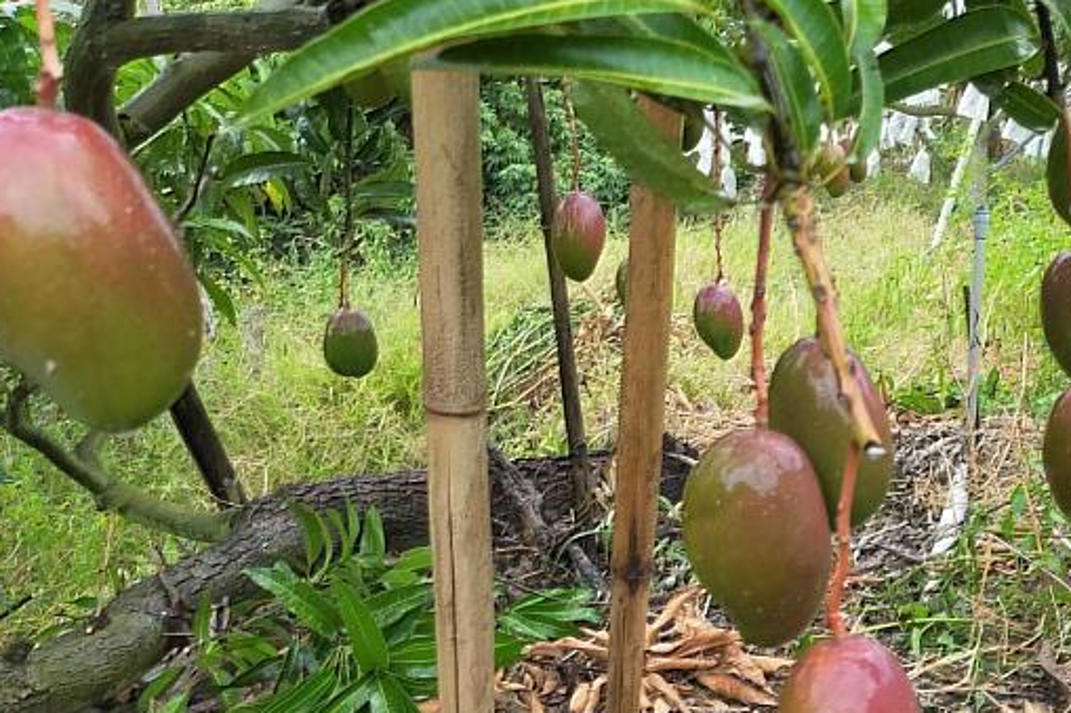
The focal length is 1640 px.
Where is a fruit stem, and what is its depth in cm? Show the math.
Location: (827, 310)
Edge pixels: (790, 179), (870, 455)
Span in the image = √((870 - 790)² + (455 - 179)²) = 287 px
Actual span ≈ 12.7 cm
Distance = focal length × actual span / span in the image = 1640 × 12.7 / 287 = 72.6 cm
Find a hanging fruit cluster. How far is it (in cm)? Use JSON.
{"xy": [809, 571], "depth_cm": 79.0}
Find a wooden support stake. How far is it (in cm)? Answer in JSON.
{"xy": [638, 417], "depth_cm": 127.3}
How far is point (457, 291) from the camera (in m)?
1.069
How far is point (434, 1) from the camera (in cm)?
69.0
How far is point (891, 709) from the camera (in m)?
0.761
